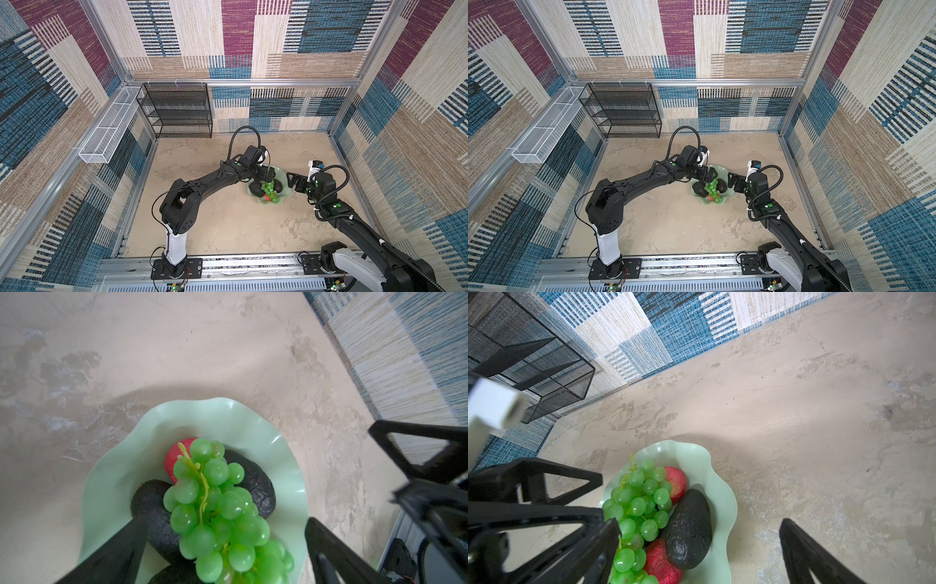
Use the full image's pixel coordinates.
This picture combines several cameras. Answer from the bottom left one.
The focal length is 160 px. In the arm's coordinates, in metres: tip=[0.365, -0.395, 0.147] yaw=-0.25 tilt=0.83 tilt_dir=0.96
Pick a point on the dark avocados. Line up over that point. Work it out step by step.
Dark avocados: pixel (255, 489)
Where the gripper would land: (205, 516)
Error right in the picture ≈ 0.062 m
Error up in the picture ≈ 0.018 m
Picture right, in the arm's axes = (cos(yaw), sin(yaw)) = (cos(-0.25), sin(-0.25)) = (0.969, -0.247)
Picture up, in the arm's axes = (-sin(yaw), cos(yaw)) = (0.247, 0.969)
Move = error right · picture right + error up · picture up = 0.062 · (0.969, -0.247) + 0.018 · (0.247, 0.969) = (0.065, 0.002) m
Goal = tip + move = (0.365, -0.395) + (0.065, 0.002) = (0.430, -0.393) m
Distance to move = √(0.065² + 0.002²) = 0.065 m
Already lined up (within 0.02 m)? 0.065 ≥ 0.02, so no
